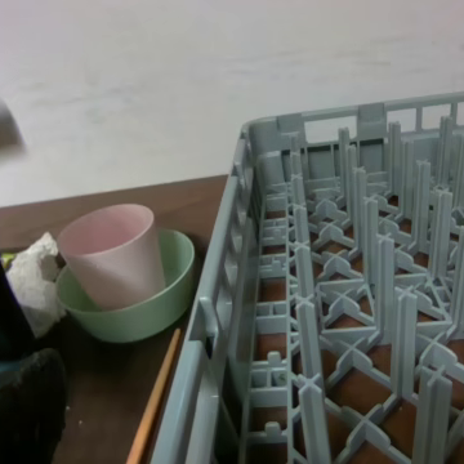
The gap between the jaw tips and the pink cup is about 29 centimeters.
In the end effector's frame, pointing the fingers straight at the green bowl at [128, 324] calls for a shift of 10 centimeters left and 12 centimeters down.
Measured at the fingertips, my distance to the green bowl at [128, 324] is 25 centimeters.
